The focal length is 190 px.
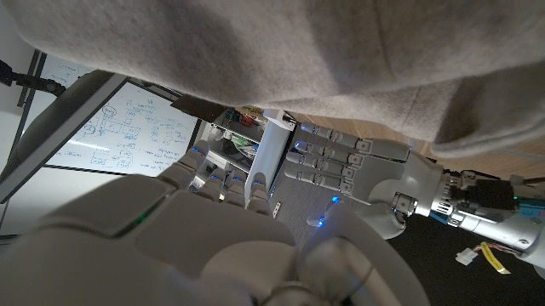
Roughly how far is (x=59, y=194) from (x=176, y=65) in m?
2.275

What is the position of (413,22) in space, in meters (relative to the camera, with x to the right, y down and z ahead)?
(0.047, -0.041, 0.062)

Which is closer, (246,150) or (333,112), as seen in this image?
(333,112)

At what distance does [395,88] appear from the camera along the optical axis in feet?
0.271

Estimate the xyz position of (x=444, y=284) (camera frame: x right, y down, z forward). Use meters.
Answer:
(1.298, 0.865, 1.391)

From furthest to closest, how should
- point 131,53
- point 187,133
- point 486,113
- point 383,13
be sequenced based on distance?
point 187,133 > point 131,53 > point 486,113 > point 383,13

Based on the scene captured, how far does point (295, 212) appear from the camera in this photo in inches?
66.92

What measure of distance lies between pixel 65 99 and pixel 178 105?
31.3 centimetres

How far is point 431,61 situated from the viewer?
0.068 m

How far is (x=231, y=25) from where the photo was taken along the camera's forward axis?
0.333 ft

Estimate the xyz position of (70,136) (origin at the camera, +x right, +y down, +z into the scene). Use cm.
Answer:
(-42.5, -4.2, 40.4)

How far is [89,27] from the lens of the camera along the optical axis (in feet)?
0.377

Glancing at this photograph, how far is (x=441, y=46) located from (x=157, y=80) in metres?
0.155

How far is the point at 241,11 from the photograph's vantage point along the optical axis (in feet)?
0.281

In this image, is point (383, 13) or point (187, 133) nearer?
point (383, 13)

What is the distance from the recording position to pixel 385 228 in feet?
0.788

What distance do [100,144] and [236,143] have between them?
1.122 m

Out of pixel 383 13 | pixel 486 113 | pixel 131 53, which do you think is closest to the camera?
pixel 383 13

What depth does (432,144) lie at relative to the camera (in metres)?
0.129

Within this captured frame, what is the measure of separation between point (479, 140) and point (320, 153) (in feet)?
0.723

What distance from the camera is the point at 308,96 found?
12.4 cm

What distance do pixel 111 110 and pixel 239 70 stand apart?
187.2cm

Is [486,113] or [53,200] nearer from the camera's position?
[486,113]
